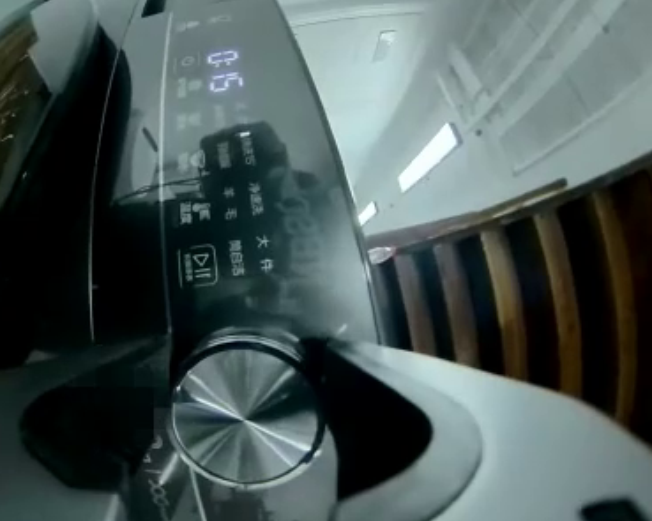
- the surface at x=221, y=258 distance to camera: 11.0 cm
- the surface at x=389, y=60 depth: 169.5 cm
- point-to-point distance the surface at x=272, y=57–the surface at x=304, y=110: 5.0 cm
